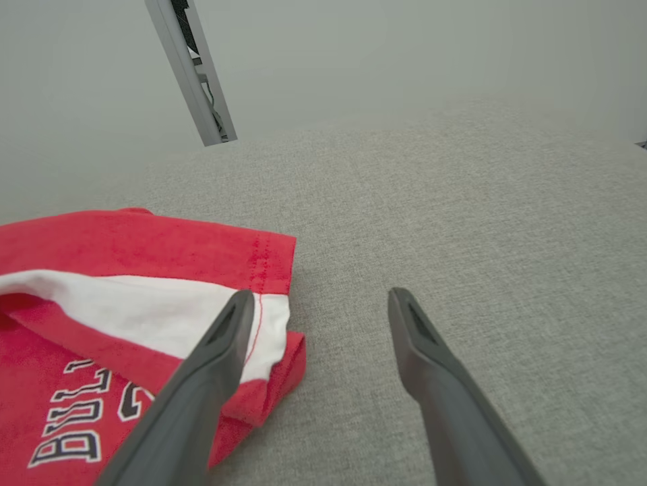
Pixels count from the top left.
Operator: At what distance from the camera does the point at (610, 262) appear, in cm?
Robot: about 16.9 centimeters
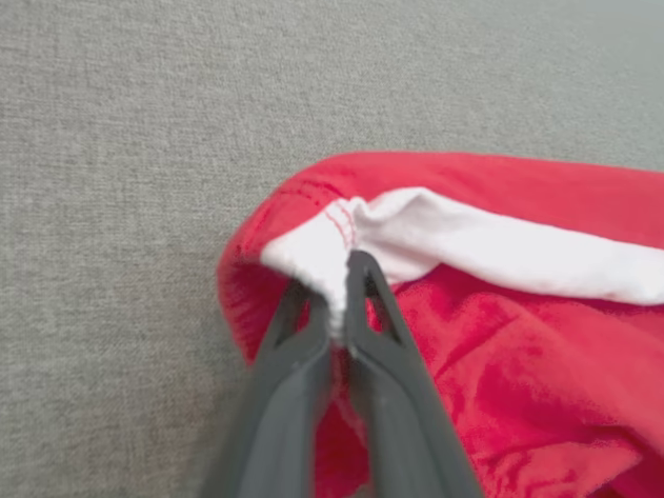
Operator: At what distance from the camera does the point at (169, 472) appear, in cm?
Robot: about 12.7 centimeters
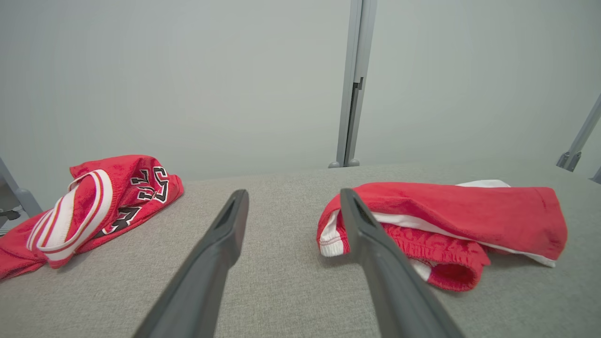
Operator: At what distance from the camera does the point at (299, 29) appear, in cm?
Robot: about 56.3 centimeters
